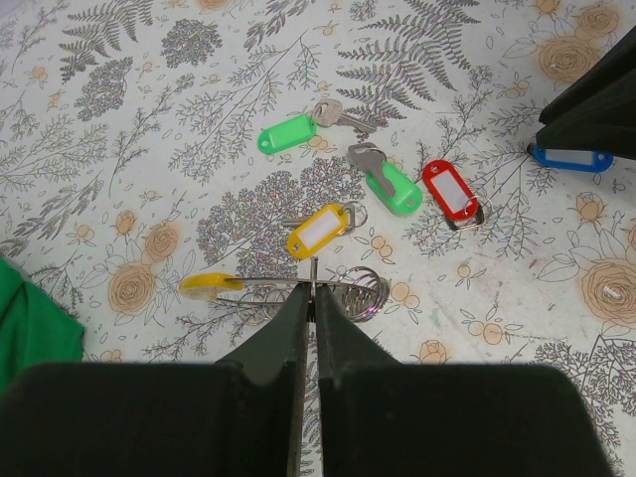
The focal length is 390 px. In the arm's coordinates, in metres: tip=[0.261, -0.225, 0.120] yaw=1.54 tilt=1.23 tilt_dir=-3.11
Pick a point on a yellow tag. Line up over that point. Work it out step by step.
Yellow tag: pixel (330, 221)
Going straight down, the gripper lands at: (340, 328)
Error right in the image ≈ -0.005 m
Error up in the image ≈ 0.072 m
Image right, in the arm's axes = (cos(yaw), sin(yaw)) = (cos(1.54), sin(1.54)) = (0.031, 1.000)
Image up, in the arm's axes = (-sin(yaw), cos(yaw)) = (-1.000, 0.031)
Move = error right × image right + error up × image up = -0.005 × (0.031, 1.000) + 0.072 × (-1.000, 0.031) = (-0.072, -0.003) m
Goal = tip + move = (0.261, -0.225) + (-0.072, -0.003) = (0.189, -0.228) m
Distance to move = √((-0.072)² + (-0.003)²) = 0.072 m
Lined up already (within 0.02 m)? 0.072 ≥ 0.02, so no
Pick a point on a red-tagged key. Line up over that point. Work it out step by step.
Red-tagged key: pixel (447, 186)
Going straight down, the gripper lands at: (340, 328)
Error right in the image ≈ 0.075 m
Error up in the image ≈ 0.092 m
Image right, in the arm's axes = (cos(yaw), sin(yaw)) = (cos(1.54), sin(1.54)) = (0.031, 1.000)
Image up, in the arm's axes = (-sin(yaw), cos(yaw)) = (-1.000, 0.031)
Move = error right × image right + error up × image up = 0.075 × (0.031, 1.000) + 0.092 × (-1.000, 0.031) = (-0.090, 0.078) m
Goal = tip + move = (0.261, -0.225) + (-0.090, 0.078) = (0.171, -0.147) m
Distance to move = √((-0.090)² + 0.078²) = 0.119 m
Lined up already (within 0.02 m)? 0.119 ≥ 0.02, so no
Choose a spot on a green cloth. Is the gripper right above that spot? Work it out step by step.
Green cloth: pixel (38, 333)
Going straight down, the gripper lands at: (340, 328)
Error right in the image ≈ -0.213 m
Error up in the image ≈ -0.003 m
Image right, in the arm's axes = (cos(yaw), sin(yaw)) = (cos(1.54), sin(1.54)) = (0.031, 1.000)
Image up, in the arm's axes = (-sin(yaw), cos(yaw)) = (-1.000, 0.031)
Move = error right × image right + error up × image up = -0.213 × (0.031, 1.000) + (-0.003) × (-1.000, 0.031) = (-0.004, -0.213) m
Goal = tip + move = (0.261, -0.225) + (-0.004, -0.213) = (0.257, -0.438) m
Distance to move = √((-0.004)² + (-0.213)²) = 0.213 m
Lined up (within 0.02 m)? 0.213 ≥ 0.02, so no
